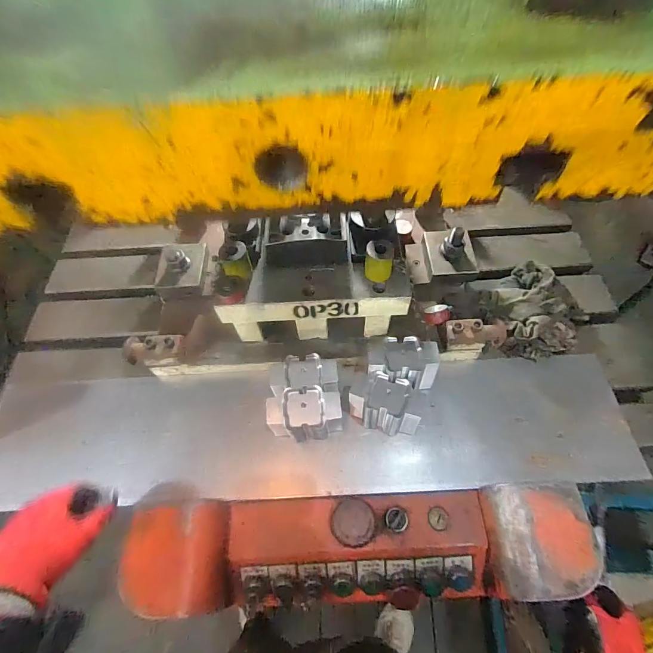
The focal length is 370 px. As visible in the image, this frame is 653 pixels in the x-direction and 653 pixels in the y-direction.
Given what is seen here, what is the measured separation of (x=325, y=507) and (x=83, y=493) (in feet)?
0.992

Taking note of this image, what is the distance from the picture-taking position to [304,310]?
1.844 feet

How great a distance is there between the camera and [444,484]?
548 mm

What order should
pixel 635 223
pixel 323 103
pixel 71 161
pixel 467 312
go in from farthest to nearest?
pixel 635 223 → pixel 467 312 → pixel 71 161 → pixel 323 103

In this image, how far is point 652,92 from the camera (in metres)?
0.190

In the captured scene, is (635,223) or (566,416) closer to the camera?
(566,416)

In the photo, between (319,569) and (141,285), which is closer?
(319,569)

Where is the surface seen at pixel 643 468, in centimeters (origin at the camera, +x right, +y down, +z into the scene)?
(46.0, 20.7, 54.4)

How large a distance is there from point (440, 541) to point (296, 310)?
0.377m

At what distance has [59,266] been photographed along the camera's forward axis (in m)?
0.762

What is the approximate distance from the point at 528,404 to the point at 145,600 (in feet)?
1.937

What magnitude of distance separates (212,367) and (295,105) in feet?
1.644

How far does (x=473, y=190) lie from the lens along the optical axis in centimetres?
24.0

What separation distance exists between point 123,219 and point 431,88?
20.2 cm

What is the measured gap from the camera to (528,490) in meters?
0.503

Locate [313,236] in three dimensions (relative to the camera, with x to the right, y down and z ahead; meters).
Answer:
(-0.019, -0.128, 0.535)

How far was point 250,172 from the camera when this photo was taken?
0.731 ft

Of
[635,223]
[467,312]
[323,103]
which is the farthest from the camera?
[635,223]

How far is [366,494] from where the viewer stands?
0.535 meters

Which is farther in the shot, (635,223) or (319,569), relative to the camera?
(635,223)

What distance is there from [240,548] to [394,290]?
1.385 ft

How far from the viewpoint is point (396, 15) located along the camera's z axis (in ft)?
0.673

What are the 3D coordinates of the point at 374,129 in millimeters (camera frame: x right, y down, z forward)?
(26, -106, 202)
